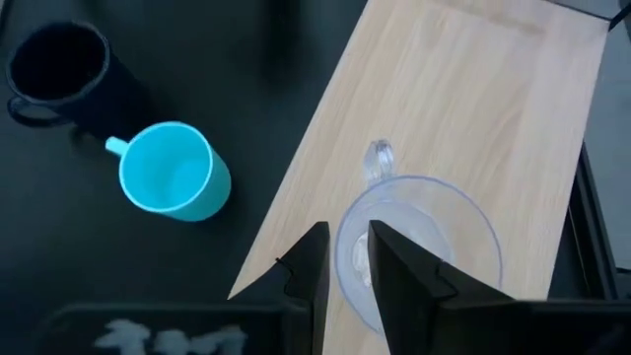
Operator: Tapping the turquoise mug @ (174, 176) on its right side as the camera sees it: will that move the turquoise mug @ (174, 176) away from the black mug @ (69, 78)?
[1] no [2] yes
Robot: [1] no
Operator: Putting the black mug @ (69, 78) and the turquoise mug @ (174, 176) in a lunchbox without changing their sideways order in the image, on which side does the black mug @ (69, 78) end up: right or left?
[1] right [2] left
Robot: [2] left
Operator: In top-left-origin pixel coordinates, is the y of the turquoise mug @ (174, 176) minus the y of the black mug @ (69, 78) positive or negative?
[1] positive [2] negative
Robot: [1] positive
